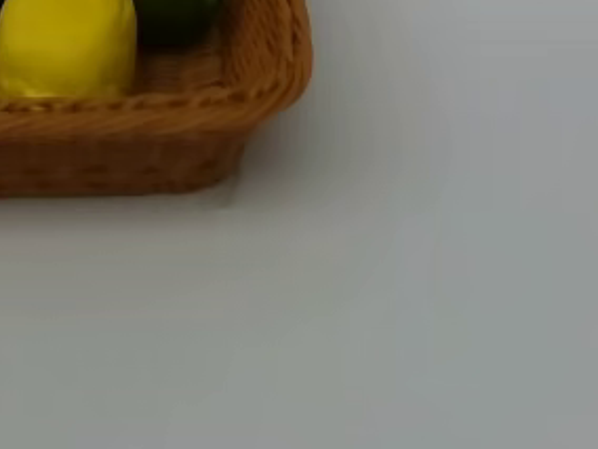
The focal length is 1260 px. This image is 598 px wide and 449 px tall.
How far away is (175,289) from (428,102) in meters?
0.167

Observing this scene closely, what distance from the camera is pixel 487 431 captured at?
0.459 metres

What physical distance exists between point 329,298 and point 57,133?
0.124 metres

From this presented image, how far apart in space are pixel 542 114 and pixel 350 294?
14.9 cm

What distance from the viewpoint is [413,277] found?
51.8cm

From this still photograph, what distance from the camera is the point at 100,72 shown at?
0.523m

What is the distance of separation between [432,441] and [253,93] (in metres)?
0.151

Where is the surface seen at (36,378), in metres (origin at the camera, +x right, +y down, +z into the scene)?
(-0.098, 0.057, 0.468)

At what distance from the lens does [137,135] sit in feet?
1.599

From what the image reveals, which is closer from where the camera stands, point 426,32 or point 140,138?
point 140,138

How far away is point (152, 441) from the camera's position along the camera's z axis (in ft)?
1.473

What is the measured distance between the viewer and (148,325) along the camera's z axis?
490mm

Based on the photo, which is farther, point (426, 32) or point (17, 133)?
point (426, 32)

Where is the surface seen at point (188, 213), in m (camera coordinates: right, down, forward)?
(-0.047, -0.005, 0.539)

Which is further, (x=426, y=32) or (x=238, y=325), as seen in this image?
(x=426, y=32)

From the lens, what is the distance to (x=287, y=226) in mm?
537

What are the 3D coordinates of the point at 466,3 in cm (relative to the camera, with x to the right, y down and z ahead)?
(8.4, -11.1, 66.3)

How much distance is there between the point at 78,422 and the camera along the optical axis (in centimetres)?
45.4

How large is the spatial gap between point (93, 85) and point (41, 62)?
0.076 ft

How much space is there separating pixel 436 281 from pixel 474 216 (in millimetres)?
44

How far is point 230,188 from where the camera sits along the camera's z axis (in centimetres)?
55.3
